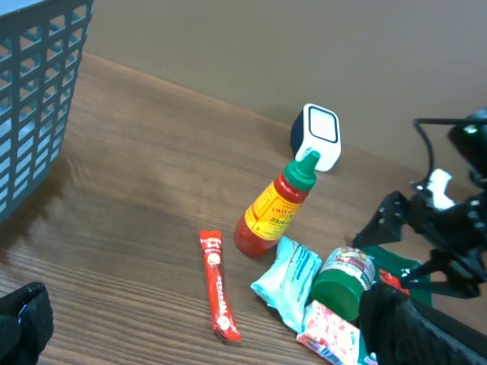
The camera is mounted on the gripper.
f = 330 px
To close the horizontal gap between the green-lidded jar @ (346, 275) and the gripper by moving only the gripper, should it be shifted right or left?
right
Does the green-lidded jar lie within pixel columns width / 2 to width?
yes
